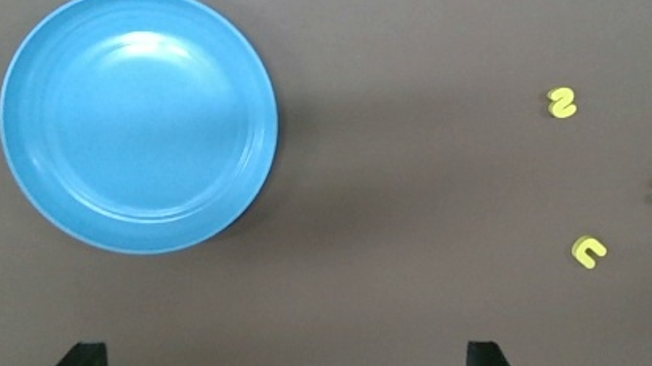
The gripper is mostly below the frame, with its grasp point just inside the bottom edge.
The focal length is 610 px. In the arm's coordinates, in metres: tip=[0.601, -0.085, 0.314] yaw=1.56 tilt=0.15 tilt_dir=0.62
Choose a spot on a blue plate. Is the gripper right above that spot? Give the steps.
Blue plate: pixel (139, 102)
Spot straight below the gripper: (276, 127)
Error right in the picture ≈ -0.101 m
Error up in the picture ≈ 0.019 m
Picture right, in the arm's axes = (cos(yaw), sin(yaw)) = (cos(1.56), sin(1.56)) = (0.011, 1.000)
Picture up, in the arm's axes = (-sin(yaw), cos(yaw)) = (-1.000, 0.011)
Move = error right × picture right + error up × picture up = -0.101 × (0.011, 1.000) + 0.019 × (-1.000, 0.011) = (-0.020, -0.101) m
Goal = tip + move = (0.601, -0.085) + (-0.020, -0.101) = (0.581, -0.186) m
Length of the move = √((-0.020)² + (-0.101)²) = 0.103 m
Lined up (within 0.02 m)? 0.103 ≥ 0.02, so no
